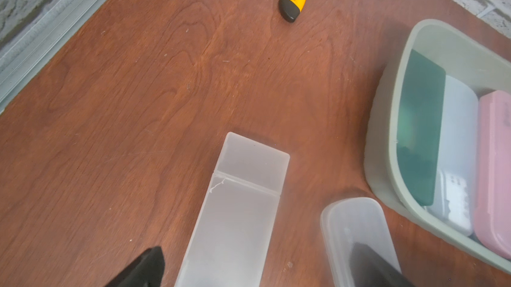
the yellow utility knife alignment move from the tool axis	right by 46 mm; up by 120 mm
approach-axis distance from the jaw tips to the yellow utility knife	274 mm
